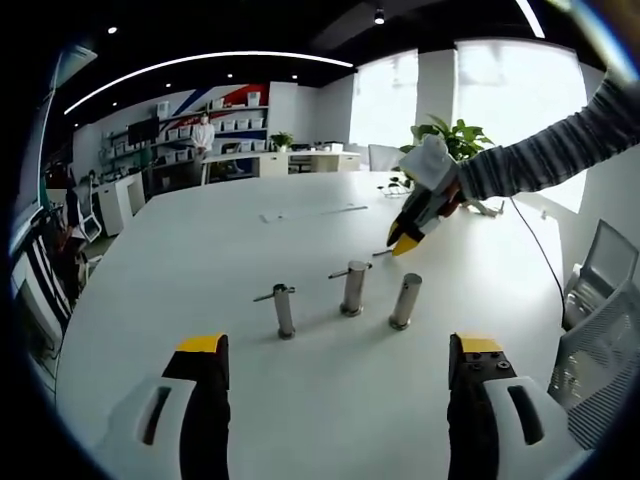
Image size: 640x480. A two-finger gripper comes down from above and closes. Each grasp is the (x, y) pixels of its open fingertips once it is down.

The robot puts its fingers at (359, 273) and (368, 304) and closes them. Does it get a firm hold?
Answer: Yes

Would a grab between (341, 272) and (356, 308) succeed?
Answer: Yes

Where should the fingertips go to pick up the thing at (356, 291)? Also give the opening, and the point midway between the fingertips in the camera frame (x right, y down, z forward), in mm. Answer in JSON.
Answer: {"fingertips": [[329, 281], [376, 296]], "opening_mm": 56, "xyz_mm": [22, 48, 227]}

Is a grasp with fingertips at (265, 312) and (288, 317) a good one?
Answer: No

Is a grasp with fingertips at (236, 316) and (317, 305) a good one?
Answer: Yes

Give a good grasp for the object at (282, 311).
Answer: [[262, 331], [291, 296]]

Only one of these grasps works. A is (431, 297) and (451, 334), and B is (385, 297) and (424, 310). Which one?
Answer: B

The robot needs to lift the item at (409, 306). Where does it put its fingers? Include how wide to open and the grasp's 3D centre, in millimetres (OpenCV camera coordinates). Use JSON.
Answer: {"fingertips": [[392, 295], [416, 310]], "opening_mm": 32, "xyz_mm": [75, 61, 208]}

